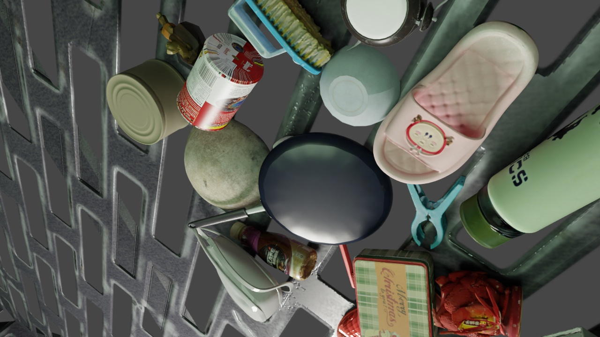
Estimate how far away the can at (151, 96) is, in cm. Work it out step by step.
Edge pixels: (111, 113), (184, 79)
Physical span parallel to the image plane ≈ 13.6 cm
Apparent span = sqrt((184 - 111)^2 + (113 - 79)^2) = 81 px
Focal length ≈ 430 px
Depth = focal length * physical span / apparent span = 430 * 13.6 / 81 = 72.2 cm
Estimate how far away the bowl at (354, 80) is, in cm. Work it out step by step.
Edge pixels: (359, 44), (359, 126)
Physical span parallel to the image plane ≈ 10.2 cm
Apparent span = 126 - 44 = 82 px
Depth = focal length * physical span / apparent span = 430 * 10.2 / 82 = 53.5 cm
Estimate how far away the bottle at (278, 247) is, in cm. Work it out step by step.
Edge pixels: (230, 228), (314, 268)
Physical span parallel to the image plane ≈ 16.6 cm
Apparent span = sqrt((314 - 230)^2 + (268 - 228)^2) = 93 px
Depth = focal length * physical span / apparent span = 430 * 16.6 / 93 = 76.8 cm
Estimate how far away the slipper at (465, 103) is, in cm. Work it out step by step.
Edge pixels: (526, 33), (390, 177)
Physical span parallel to the image plane ≈ 22.3 cm
Apparent span = sqrt((526 - 390)^2 + (177 - 33)^2) = 198 px
Depth = focal length * physical span / apparent span = 430 * 22.3 / 198 = 48.4 cm
